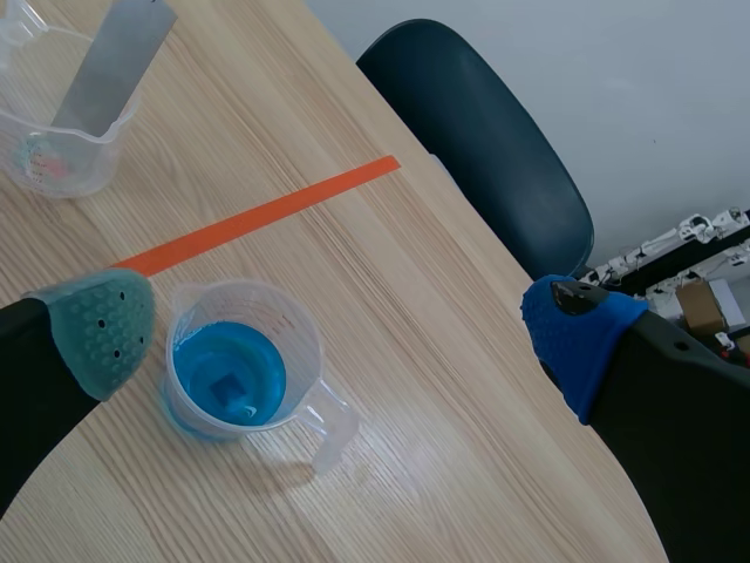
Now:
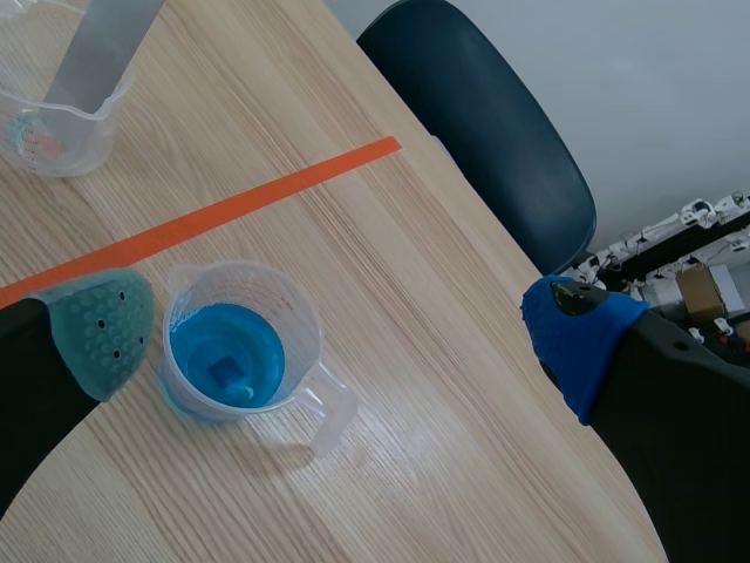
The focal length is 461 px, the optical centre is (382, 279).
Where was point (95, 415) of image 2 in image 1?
[96, 431]
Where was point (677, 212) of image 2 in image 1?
[675, 227]
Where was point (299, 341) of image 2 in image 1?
[300, 359]
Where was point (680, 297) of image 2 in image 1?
[680, 311]
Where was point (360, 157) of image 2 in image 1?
[360, 176]
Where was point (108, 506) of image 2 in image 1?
[109, 525]
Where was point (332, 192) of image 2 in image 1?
[332, 211]
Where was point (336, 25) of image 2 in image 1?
[337, 47]
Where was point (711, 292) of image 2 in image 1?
[712, 306]
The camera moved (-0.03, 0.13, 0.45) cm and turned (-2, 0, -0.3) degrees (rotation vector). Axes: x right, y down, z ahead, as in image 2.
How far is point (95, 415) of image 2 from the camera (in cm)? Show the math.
Same point in image 1: (96, 431)
Lens distortion: small
With the camera's turn undone = (96, 431) rotated by (2, 0, 0.3) degrees = (98, 412)
Disparity in x = 98 - 95 = 3 px, too small to triangulate
Estimated depth ≈ 28.5 cm
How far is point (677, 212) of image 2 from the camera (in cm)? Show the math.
Same point in image 1: (675, 227)
Lens distortion: small
With the camera's turn undone = (675, 227) rotated by (2, 0, 0.3) degrees = (677, 212)
Disparity in x = 677 - 677 = 0 px, too small to triangulate
Estimated depth ≈ 155.6 cm
